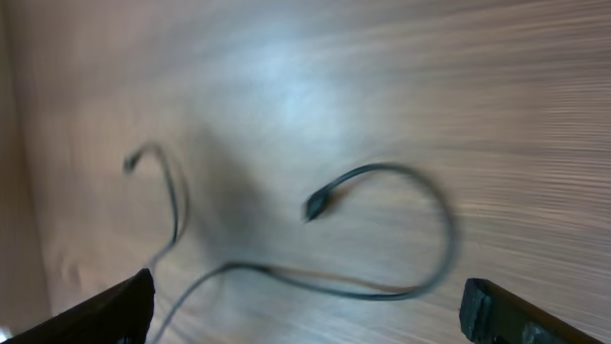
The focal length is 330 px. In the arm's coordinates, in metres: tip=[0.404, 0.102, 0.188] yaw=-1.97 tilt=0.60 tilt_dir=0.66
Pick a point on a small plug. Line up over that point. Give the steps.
Small plug: at (317, 204)
Going straight down, the gripper lands at: (440, 186)
Gap right in the image ≈ -0.117 m
Gap up in the image ≈ -0.030 m
Image right, in the arm's axes = (cos(yaw), sin(yaw)) = (cos(-1.97), sin(-1.97)) = (-0.389, -0.921)
Image up, in the arm's axes = (-sin(yaw), cos(yaw)) = (0.921, -0.389)
Move = gap right × image right + gap up × image up = -0.117 × (-0.389, -0.921) + (-0.030) × (0.921, -0.389) = (0.018, 0.119) m
New position = tip + move = (0.404, 0.102) + (0.018, 0.119) = (0.422, 0.221) m
Distance to move = √(0.018² + 0.119²) = 0.120 m
Lined up before moving (within 0.02 m)? 0.120 ≥ 0.02, so no
